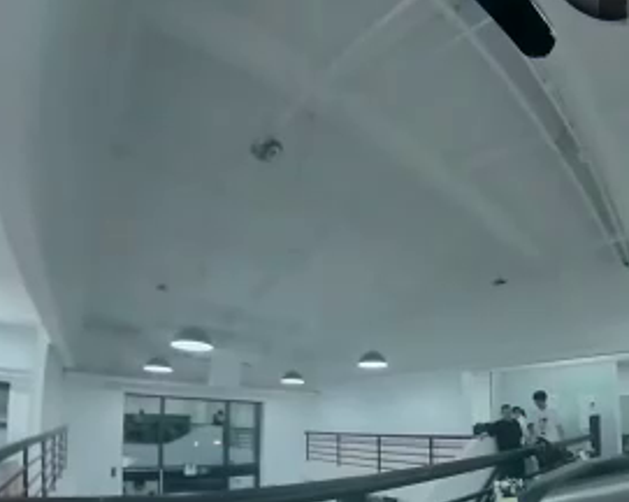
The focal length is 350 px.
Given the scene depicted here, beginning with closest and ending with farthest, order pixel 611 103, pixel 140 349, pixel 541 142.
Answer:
1. pixel 611 103
2. pixel 541 142
3. pixel 140 349

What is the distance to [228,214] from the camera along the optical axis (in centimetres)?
395.7

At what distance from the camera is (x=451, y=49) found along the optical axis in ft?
7.18

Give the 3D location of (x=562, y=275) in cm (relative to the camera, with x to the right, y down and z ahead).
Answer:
(375.3, 15.7, 461.6)

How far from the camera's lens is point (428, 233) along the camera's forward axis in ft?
13.45

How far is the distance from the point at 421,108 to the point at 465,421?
4.66m

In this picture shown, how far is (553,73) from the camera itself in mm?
2011

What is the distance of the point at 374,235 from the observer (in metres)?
4.25

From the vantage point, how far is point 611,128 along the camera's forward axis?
7.381 ft

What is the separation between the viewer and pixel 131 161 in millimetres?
3244

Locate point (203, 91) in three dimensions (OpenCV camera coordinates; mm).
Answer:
(-815, -1162, 2664)

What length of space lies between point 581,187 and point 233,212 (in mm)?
3454

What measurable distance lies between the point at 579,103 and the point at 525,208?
5.001ft

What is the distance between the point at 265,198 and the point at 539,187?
106.64 inches

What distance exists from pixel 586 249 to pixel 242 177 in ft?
13.88

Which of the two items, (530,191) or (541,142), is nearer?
(541,142)

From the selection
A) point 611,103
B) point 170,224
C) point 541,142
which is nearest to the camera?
point 611,103

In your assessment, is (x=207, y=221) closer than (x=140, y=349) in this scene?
Yes

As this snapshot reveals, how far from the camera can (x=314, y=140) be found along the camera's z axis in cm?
309.1

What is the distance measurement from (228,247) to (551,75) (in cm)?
369.2

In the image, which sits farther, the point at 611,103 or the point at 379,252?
the point at 379,252

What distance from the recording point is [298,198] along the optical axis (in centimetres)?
375.3

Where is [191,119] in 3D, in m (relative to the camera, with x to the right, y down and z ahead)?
(-0.962, -1.040, 2.890)
